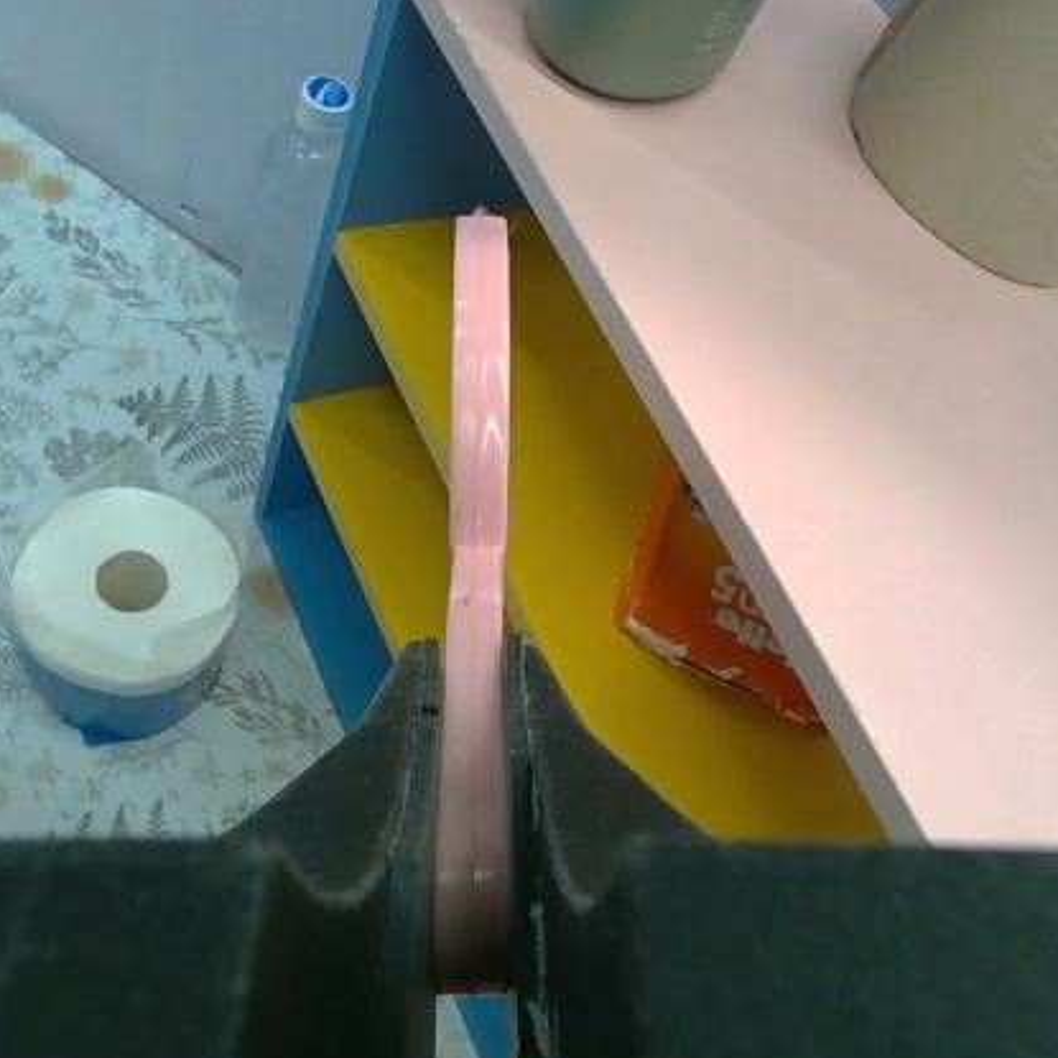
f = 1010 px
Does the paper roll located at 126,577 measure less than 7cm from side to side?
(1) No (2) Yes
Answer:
1
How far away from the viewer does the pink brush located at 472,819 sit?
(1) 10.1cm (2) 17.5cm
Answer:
1
